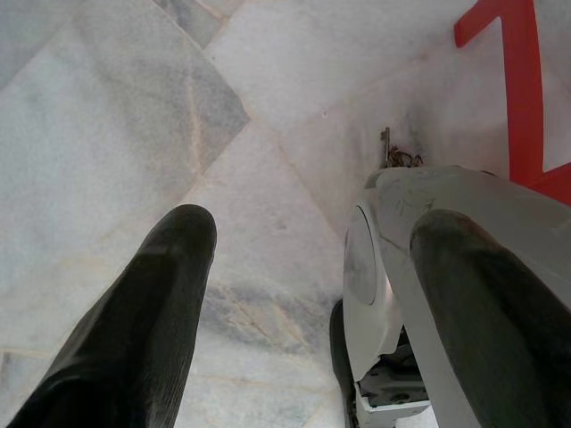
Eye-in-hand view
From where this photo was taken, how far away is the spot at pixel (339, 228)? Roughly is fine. The camera is 51 cm from the spot at pixel (339, 228).
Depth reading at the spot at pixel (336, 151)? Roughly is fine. 51 cm from the camera.
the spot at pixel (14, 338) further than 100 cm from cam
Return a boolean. false
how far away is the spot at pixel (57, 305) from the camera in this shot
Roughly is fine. Approximately 52 cm.
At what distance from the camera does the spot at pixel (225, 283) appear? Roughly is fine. It's roughly 51 cm from the lens.
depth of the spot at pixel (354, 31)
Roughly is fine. It's 52 cm away.
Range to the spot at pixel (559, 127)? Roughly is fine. Close to 50 cm.
